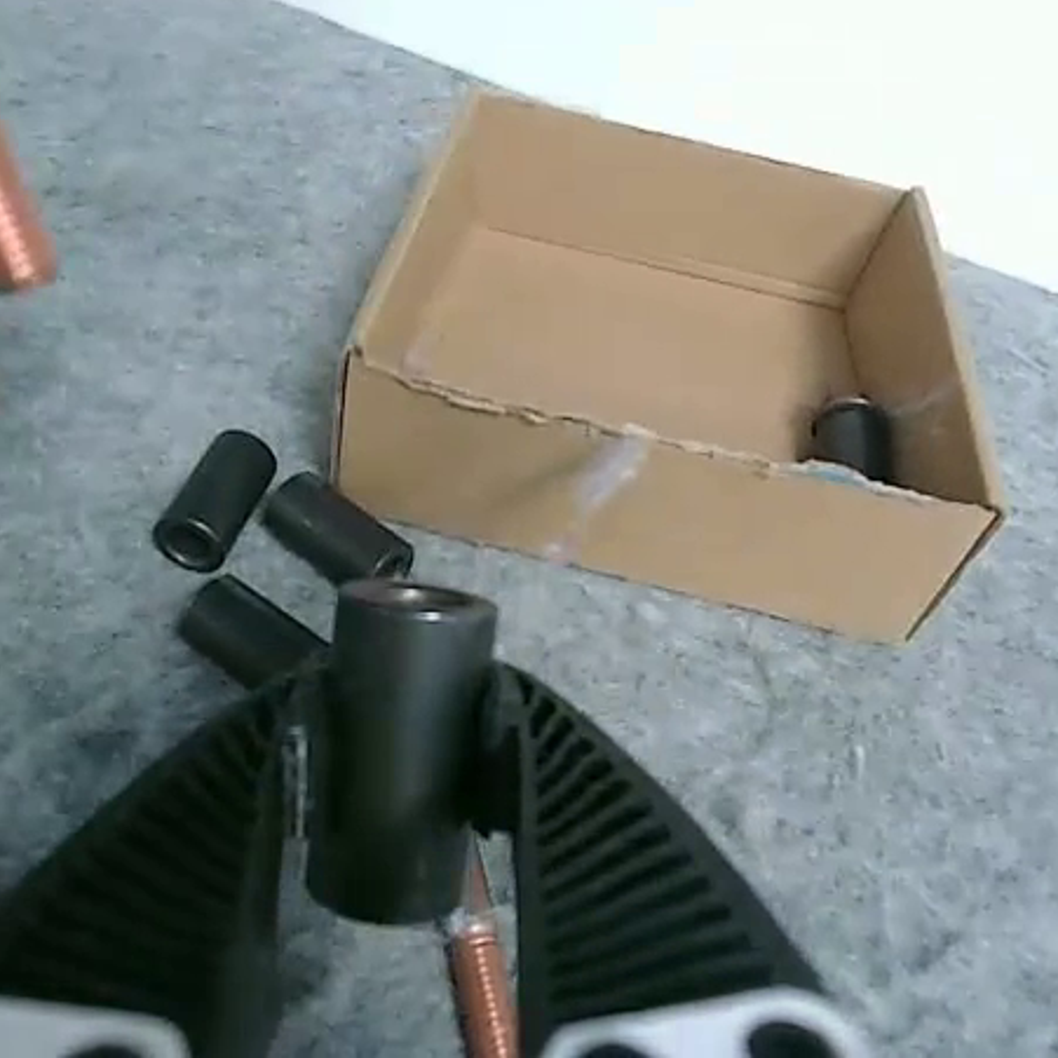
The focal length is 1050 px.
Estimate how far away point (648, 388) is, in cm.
32.7
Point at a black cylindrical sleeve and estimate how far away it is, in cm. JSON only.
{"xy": [392, 801], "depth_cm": 11.7}
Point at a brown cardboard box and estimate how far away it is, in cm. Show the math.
Pixel: (620, 496)
Edge pixels: (369, 286), (986, 439)
Size in the image = √((986 - 369)² + (439 - 286)²) = 636 px
Actual size ≈ 15.1 cm
Depth = focal length × actual size / size in the image = 1050 × 15.1 / 636 = 24.9 cm
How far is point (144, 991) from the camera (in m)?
0.077
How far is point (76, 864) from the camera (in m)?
0.087
